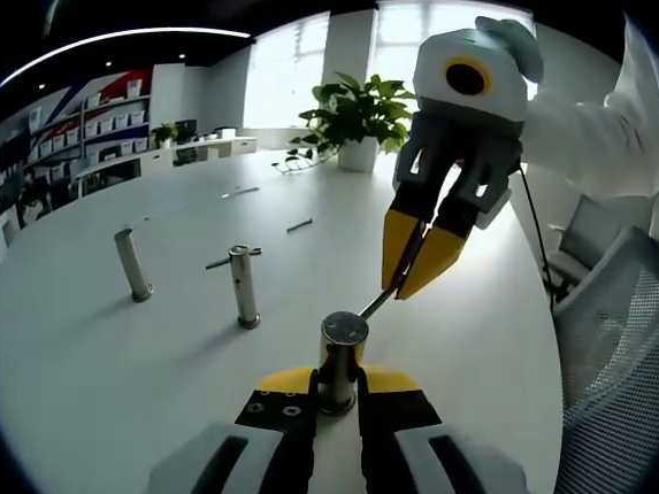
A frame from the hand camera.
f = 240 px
(1) How much distance separates the camera from the spot at pixel (400, 386)?
[A] 19 mm
[B] 82 mm
[C] 39 mm
Solution: B
(2) Can you estimate how far the spot at pixel (516, 234) is from the spot at pixel (313, 100)?
[A] 1509 mm
[B] 3226 mm
Solution: B
(3) At what distance from the camera does the spot at pixel (380, 346) appear?
[A] 165 mm
[B] 328 mm
[C] 653 mm
Solution: A
(4) What's the range from the camera to the spot at pixel (475, 364)?
[A] 228 mm
[B] 95 mm
[C] 354 mm
[D] 147 mm
Solution: D
(5) does the spot at pixel (313, 100) exceed 1200 mm in distance from the camera
[A] Yes
[B] No
Solution: A
(6) I'd like to know the distance between the spot at pixel (380, 346) and the spot at pixel (400, 386).
[A] 85 mm
[B] 43 mm
Solution: A
(7) I want to know how far the spot at pixel (493, 140) is from the camera.
[A] 29 mm
[B] 60 mm
[C] 125 mm
Solution: C
